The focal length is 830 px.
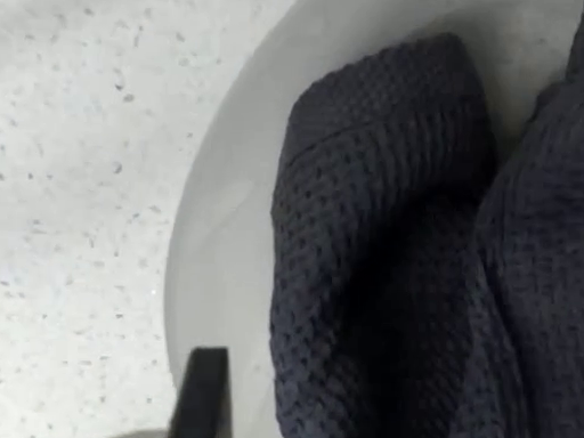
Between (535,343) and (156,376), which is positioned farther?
(156,376)

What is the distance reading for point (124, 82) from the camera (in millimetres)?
255

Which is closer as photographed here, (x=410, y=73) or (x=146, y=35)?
(x=410, y=73)

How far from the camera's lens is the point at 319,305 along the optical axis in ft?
0.70

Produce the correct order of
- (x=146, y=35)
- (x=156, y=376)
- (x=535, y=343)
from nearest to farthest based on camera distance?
(x=535, y=343) < (x=146, y=35) < (x=156, y=376)

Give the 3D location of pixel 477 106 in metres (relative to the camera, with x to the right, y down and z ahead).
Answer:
(0.053, -0.032, 0.240)

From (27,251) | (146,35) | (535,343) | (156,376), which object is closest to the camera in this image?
(535,343)

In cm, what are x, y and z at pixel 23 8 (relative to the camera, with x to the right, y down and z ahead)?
(-7.7, -6.0, 24.4)

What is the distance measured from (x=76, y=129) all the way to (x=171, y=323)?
9.7 centimetres

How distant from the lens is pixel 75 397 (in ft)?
1.00

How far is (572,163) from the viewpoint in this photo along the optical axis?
0.21m

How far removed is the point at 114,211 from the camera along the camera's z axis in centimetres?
27.4

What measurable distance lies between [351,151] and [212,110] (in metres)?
0.06

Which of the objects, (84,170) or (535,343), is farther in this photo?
(84,170)

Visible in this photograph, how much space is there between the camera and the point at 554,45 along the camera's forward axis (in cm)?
25.8

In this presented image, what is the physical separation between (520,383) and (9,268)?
0.17m

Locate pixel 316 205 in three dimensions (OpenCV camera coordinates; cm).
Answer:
(0.6, -0.3, 21.5)

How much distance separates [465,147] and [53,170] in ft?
0.42

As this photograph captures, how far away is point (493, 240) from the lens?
8.68 inches

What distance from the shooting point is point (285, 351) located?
0.22m

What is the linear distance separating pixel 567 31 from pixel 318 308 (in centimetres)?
11.8

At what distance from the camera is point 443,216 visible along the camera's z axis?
23.5 cm

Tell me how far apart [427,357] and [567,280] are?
1.63 inches
